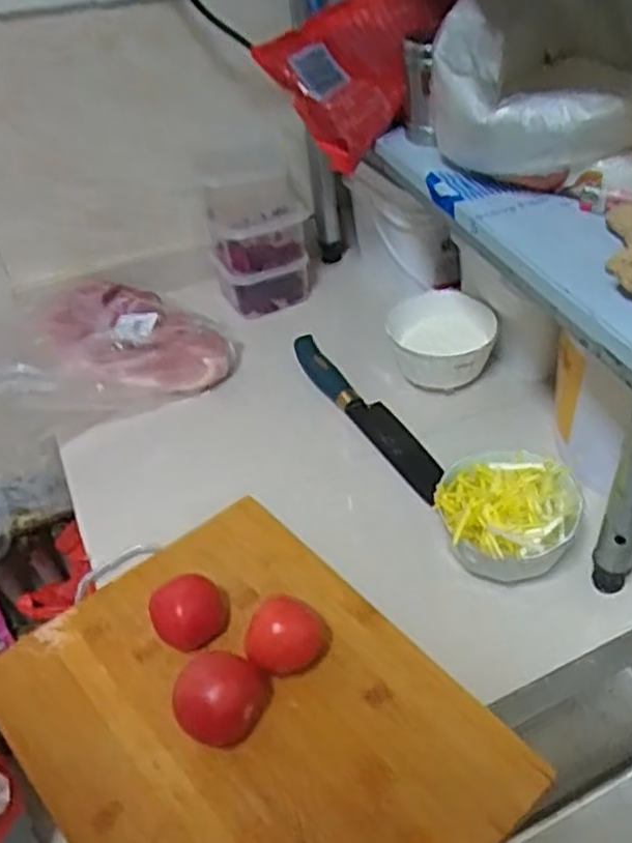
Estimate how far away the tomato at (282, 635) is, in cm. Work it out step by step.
Edges: (244, 634), (329, 634)
Real span ≈ 5.8 cm
Span in pixels = 329 − 244 = 85 px
Focal length ≈ 780 px
Depth = focal length × real span / span in pixels = 780 × 5.8 / 85 = 53.2 cm
